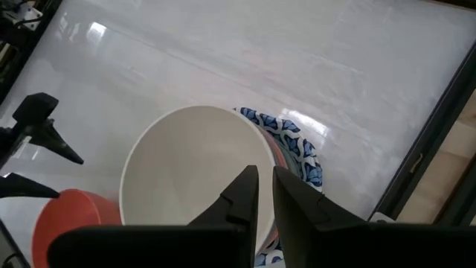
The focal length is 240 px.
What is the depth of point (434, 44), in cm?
29.2
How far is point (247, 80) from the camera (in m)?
0.371
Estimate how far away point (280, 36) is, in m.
0.369
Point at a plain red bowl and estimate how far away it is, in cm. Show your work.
Pixel: (79, 209)
Opposite edges: (32, 242), (106, 198)
Apparent size = √((106 - 32)² + (242 - 198)²) = 86 px
True size ≈ 13.7 cm
Depth = focal length · true size / apparent size = 240 · 13.7 / 86 = 38.2 cm
